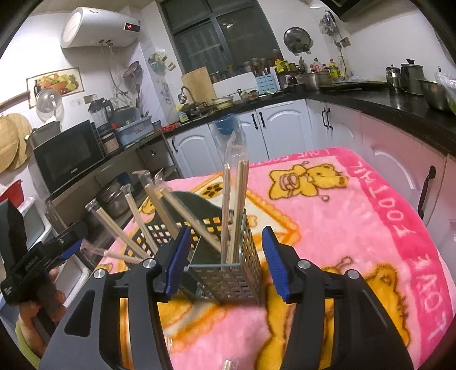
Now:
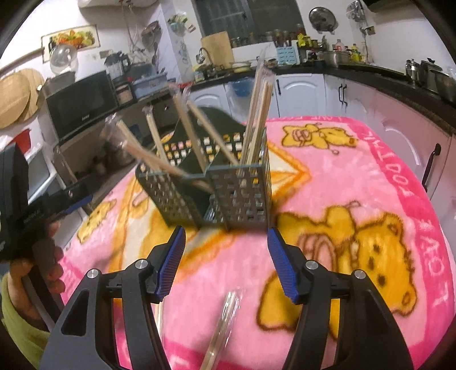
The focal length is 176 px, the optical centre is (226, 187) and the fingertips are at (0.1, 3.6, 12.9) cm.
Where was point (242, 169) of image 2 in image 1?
[223, 267]
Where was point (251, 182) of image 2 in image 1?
[234, 275]
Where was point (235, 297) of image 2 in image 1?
[232, 365]
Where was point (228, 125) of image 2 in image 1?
[207, 209]
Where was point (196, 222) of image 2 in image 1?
[189, 298]
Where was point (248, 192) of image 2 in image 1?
[233, 281]
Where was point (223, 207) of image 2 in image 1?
[212, 289]
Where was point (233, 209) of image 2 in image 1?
[221, 291]
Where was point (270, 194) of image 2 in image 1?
[257, 263]
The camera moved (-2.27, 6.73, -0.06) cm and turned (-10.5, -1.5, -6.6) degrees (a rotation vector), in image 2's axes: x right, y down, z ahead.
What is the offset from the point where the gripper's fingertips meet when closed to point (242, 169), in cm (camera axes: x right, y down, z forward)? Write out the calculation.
Same point in image 1: (223, 267)
Lens distortion: too large to triangulate
Estimated depth ≈ 17.6 cm
Right of the camera = (x - centre x) × depth / focal length = (242 - 226) × 17.6 / 176 = 1.6 cm
Down from the camera = (y - centre y) × depth / focal length = (169 - 187) × 17.6 / 176 = -1.8 cm
From the fingertips = (right, down, depth) - fingertips = (1.6, -1.8, 17.6) - (0.1, 3.6, 12.9) = (1.5, -5.4, 4.7) cm
Is that point where the fingertips would close? no
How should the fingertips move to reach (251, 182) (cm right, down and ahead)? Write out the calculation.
Same point in image 1: (234, 275)
Lens distortion: too large to triangulate
Estimated depth ≈ 18.5 cm
Right of the camera = (x - centre x) × depth / focal length = (251 - 226) × 18.5 / 176 = 2.6 cm
Down from the camera = (y - centre y) × depth / focal length = (182 - 187) × 18.5 / 176 = -0.5 cm
From the fingertips = (right, down, depth) - fingertips = (2.6, -0.5, 18.5) - (0.1, 3.6, 12.9) = (2.5, -4.1, 5.6) cm
Is that point where the fingertips would close? no
